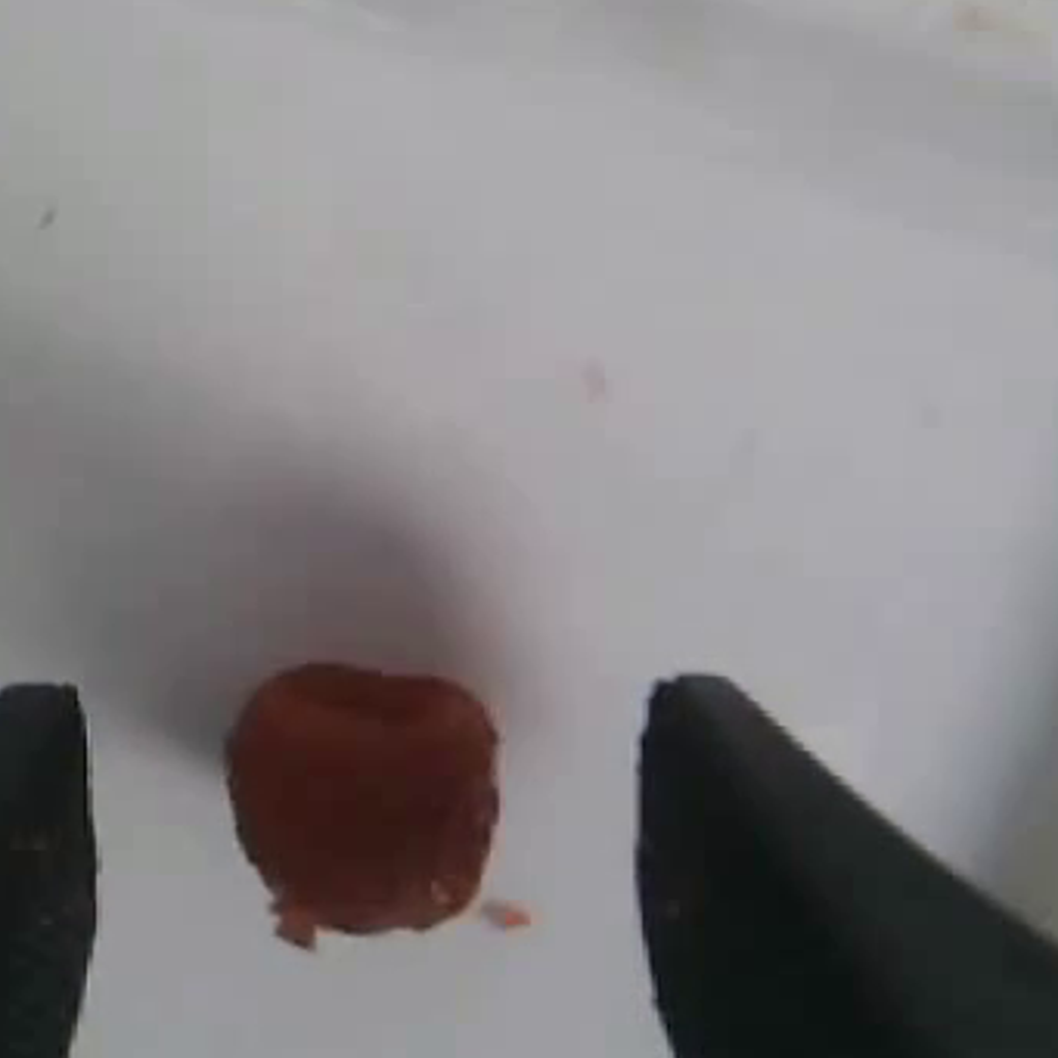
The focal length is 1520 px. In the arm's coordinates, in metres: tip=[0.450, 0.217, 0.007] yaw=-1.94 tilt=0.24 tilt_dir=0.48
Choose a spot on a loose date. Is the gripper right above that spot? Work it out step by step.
Loose date: at (361, 792)
Spot straight below the gripper: (383, 762)
Gap right in the picture ≈ -0.002 m
Gap up in the picture ≈ -0.003 m
Picture right, in the arm's axes = (cos(yaw), sin(yaw)) = (cos(-1.94), sin(-1.94)) = (-0.361, -0.933)
Picture up, in the arm's axes = (-sin(yaw), cos(yaw)) = (0.933, -0.361)
Move = gap right × picture right + gap up × picture up = -0.002 × (-0.361, -0.933) + (-0.003) × (0.933, -0.361) = (-0.002, 0.003) m
New position = tip + move = (0.450, 0.217) + (-0.002, 0.003) = (0.448, 0.220) m
Length of the move = √((-0.002)² + 0.003²) = 0.004 m
Lined up (within 0.02 m)? 0.004 < 0.02, so yes
